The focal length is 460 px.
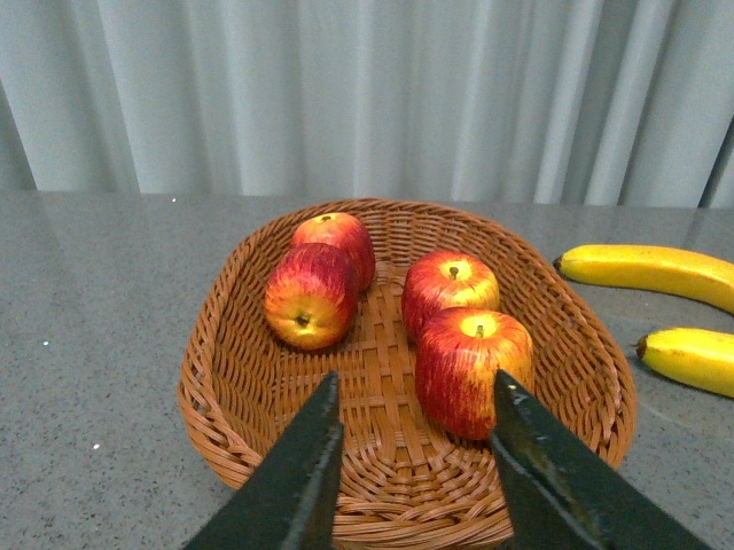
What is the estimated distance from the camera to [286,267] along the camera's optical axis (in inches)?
12.10

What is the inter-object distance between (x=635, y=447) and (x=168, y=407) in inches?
11.60

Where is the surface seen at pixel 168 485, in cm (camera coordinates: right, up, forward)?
(-10.8, -11.1, 24.8)

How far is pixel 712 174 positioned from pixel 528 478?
2.431 feet

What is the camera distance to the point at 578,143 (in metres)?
0.634

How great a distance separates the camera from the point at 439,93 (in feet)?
2.009

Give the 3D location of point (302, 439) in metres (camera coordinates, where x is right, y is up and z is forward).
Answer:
(-0.011, -0.026, 0.076)

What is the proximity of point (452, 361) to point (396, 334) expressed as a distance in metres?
0.123

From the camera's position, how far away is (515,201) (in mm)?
684

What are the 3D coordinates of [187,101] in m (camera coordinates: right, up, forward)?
(-0.248, 0.250, 0.629)

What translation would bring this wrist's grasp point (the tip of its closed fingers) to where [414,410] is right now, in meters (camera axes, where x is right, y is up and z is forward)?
(0.021, -0.058, 0.181)

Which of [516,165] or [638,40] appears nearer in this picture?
[638,40]

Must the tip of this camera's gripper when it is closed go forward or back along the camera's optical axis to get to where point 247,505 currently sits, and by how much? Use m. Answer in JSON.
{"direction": "back", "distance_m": 0.039}

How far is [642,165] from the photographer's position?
646 millimetres

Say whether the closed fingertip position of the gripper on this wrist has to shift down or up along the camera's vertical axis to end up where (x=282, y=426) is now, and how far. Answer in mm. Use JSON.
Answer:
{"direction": "down", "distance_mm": 64}

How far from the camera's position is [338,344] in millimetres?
342

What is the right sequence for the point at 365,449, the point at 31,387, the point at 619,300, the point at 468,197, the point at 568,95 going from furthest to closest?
the point at 468,197 → the point at 568,95 → the point at 619,300 → the point at 31,387 → the point at 365,449

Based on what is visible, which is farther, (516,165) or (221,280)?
(516,165)

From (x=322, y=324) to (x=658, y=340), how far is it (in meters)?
0.239

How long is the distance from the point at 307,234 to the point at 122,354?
16.7 centimetres

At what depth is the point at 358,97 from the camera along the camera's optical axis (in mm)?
585

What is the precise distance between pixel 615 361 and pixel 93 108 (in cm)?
72.6

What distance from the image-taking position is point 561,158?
0.625 metres

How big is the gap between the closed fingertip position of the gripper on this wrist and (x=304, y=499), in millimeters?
42

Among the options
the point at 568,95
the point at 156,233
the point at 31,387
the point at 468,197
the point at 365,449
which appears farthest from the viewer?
the point at 468,197

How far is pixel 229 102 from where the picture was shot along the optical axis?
0.604 meters

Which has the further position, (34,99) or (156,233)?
(34,99)
